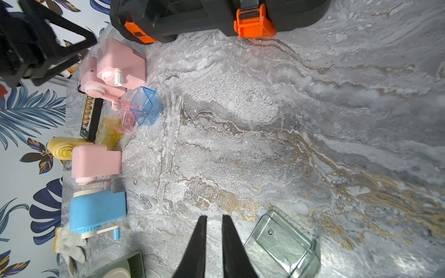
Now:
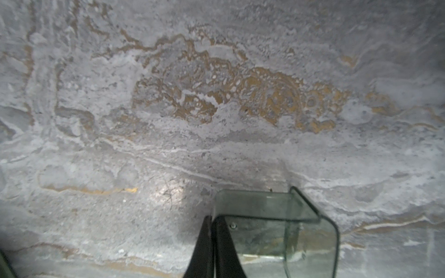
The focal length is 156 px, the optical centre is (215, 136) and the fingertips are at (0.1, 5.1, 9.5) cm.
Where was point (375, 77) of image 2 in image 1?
[269, 197]
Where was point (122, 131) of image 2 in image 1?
[180, 209]
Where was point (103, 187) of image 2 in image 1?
[173, 232]
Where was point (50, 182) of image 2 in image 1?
[158, 227]
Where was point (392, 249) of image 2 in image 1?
out of view
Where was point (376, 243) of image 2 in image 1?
out of view
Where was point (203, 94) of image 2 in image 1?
[204, 198]
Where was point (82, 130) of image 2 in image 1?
[169, 208]
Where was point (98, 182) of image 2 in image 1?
[172, 230]
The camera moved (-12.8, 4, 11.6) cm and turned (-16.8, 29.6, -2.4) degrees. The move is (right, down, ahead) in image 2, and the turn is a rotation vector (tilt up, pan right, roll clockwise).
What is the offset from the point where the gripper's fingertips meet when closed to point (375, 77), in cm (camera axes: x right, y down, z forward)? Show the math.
Match in image 1: (269, 197)
Lens distortion: small
With the camera's turn undone = (269, 197) rotated by (16.8, -29.6, 2.4) degrees = (183, 147)
Disparity in x = 183 − 375 = -192 px
Pixels from centre = 183 − 215 = -32 px
Depth = (focal length × move right − pixels from centre × move ahead) ÷ disparity = (156 × (-12.8) − (-32) × 11.6) ÷ (-192) = (-1996.8 − (-371.2)) ÷ (-192) = -1625.6 ÷ (-192) = 8.5 cm
Right of the camera ≈ 8.7 cm
Down from the camera ≈ -3.0 cm
Offset = (right, down, depth) − fingertips = (8.7, -3.0, 8.5) − (0.1, 5.1, 9.5) = (8.6, -8.1, -1.0) cm
Would the fingertips close on that exact spot? no
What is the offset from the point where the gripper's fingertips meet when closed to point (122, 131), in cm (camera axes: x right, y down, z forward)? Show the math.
Match in image 1: (180, 209)
Lens distortion: small
With the camera's turn undone = (180, 209) rotated by (16.8, -29.6, 2.4) degrees = (80, 167)
Disparity in x = 80 − 122 = -42 px
Pixels from centre = 80 − 215 = -135 px
Depth = (focal length × move right − pixels from centre × move ahead) ÷ disparity = (156 × (-12.8) − (-135) × 11.6) ÷ (-42) = (-1996.8 − (-1566)) ÷ (-42) = -430.8 ÷ (-42) = 10.3 cm
Right of the camera = (x − centre x) × depth ÷ focal length = (122 − 215) × 10.3 ÷ 156 = -6.1 cm
Down from the camera = (y − centre y) × depth ÷ focal length = (131 − 136) × 10.3 ÷ 156 = -0.3 cm
Offset = (right, down, depth) − fingertips = (-6.1, -0.3, 10.3) − (0.1, 5.1, 9.5) = (-6.2, -5.4, 0.8) cm
Would the fingertips close on that exact spot? no
